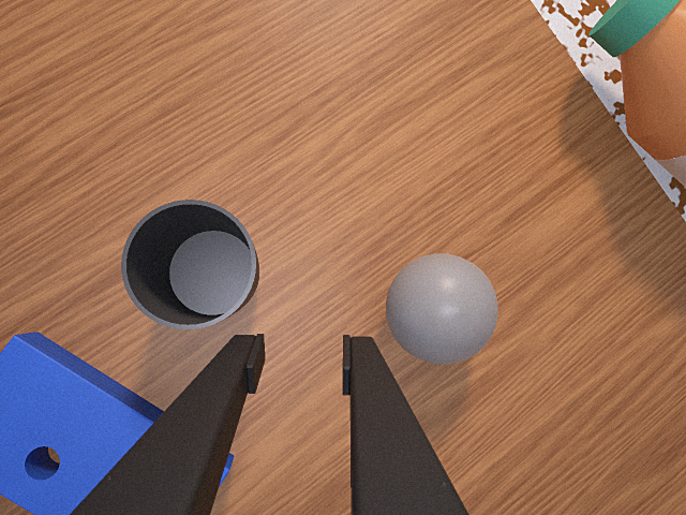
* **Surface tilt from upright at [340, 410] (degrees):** 90
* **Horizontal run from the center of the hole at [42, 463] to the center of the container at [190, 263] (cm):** 8.1
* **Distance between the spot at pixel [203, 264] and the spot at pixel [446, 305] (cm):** 9.1
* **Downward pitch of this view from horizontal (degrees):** 81
